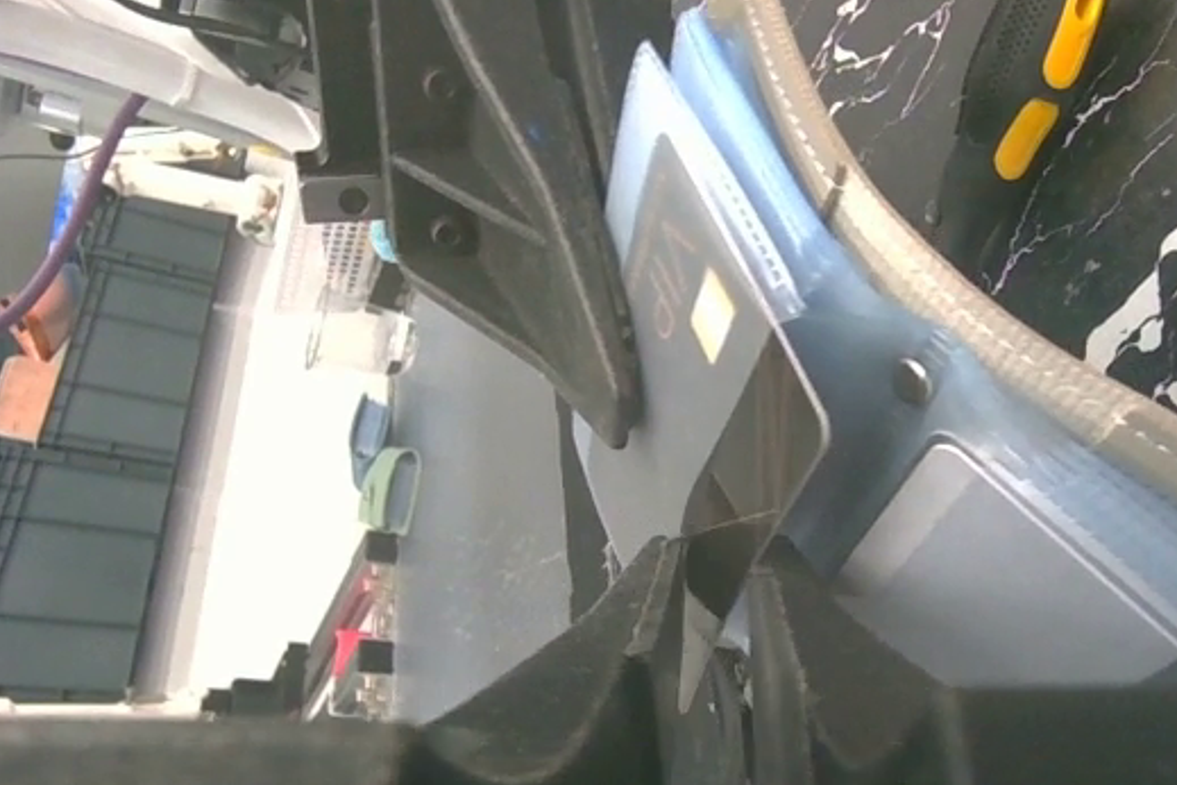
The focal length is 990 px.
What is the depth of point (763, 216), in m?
0.12
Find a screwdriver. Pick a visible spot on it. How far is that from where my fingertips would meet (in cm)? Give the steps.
Where the fingertips would meet: pixel (714, 551), depth ≈ 14.9 cm
Screwdriver: pixel (1028, 69), depth ≈ 25.7 cm
Ahead = object depth − fingertip depth = 25.7 − 14.9 = 10.8 cm
Right of the fingertips ≈ 8.1 cm
Down from the fingertips ≈ -11.2 cm
Distance = √(ahead² + right² + down²) = √(10.8² + 8.1² + (-11.2)²) = 17.5 cm
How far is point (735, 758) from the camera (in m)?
0.36
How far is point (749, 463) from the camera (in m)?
0.13
